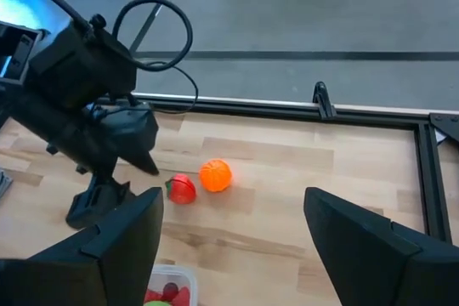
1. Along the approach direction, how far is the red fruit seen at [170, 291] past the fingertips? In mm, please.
184 millimetres.
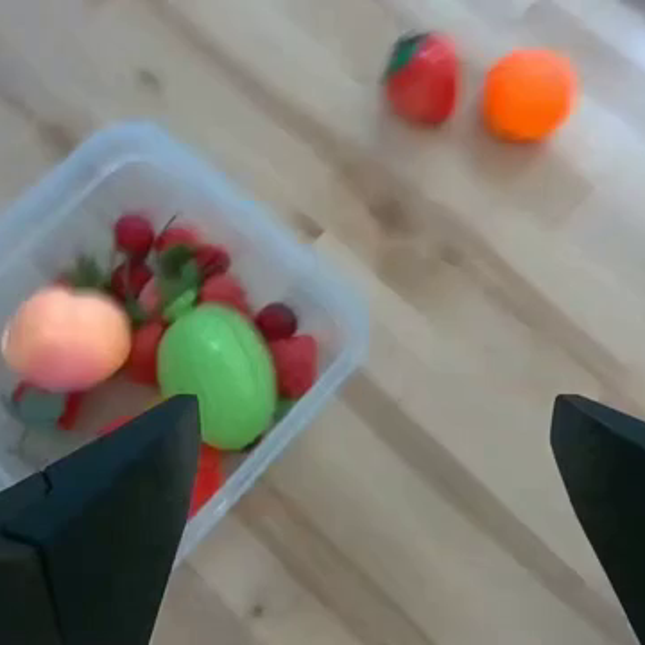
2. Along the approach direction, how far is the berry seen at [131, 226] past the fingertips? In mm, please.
212 millimetres.
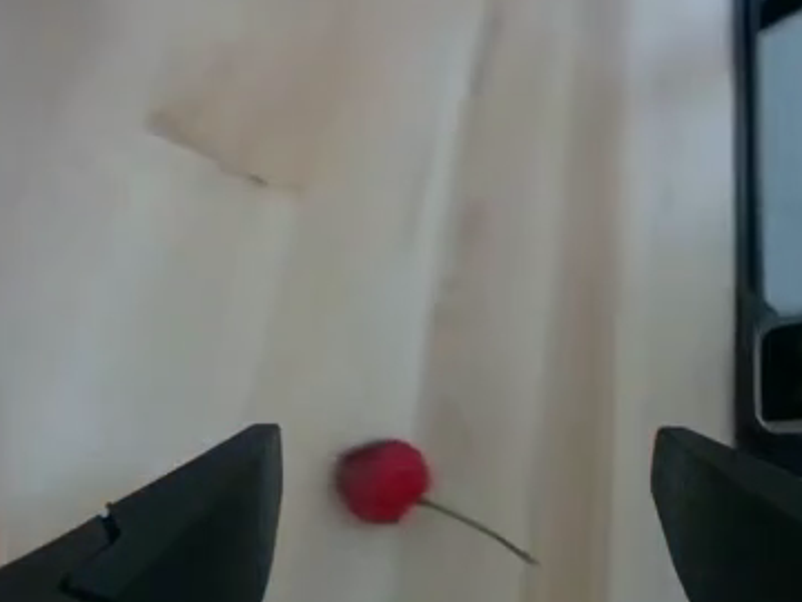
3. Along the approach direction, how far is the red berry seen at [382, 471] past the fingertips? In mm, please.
56 millimetres.
